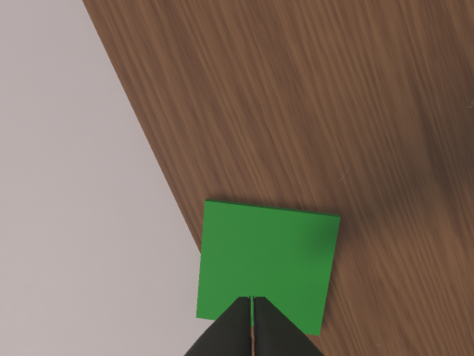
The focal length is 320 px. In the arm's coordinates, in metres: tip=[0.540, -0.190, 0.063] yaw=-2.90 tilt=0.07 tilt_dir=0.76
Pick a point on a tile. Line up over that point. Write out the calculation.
Tile: at (266, 260)
Spot straight below the gripper: (254, 274)
Offset right in the picture ≈ 0.007 m
Offset up in the picture ≈ 0.009 m
Picture right, in the arm's axes = (cos(yaw), sin(yaw)) = (cos(-2.90), sin(-2.90)) = (-0.971, -0.239)
Picture up, in the arm's axes = (-sin(yaw), cos(yaw)) = (0.239, -0.971)
Move = offset right * picture right + offset up * picture up = 0.007 * (-0.971, -0.239) + 0.009 * (0.239, -0.971) = (-0.005, -0.010) m
New position = tip + move = (0.540, -0.190) + (-0.005, -0.010) = (0.535, -0.200) m
Length of the move = sqrt((-0.005)^2 + (-0.010)^2) = 0.011 m
Already lined up (within 0.02 m)? 0.011 < 0.02, so yes
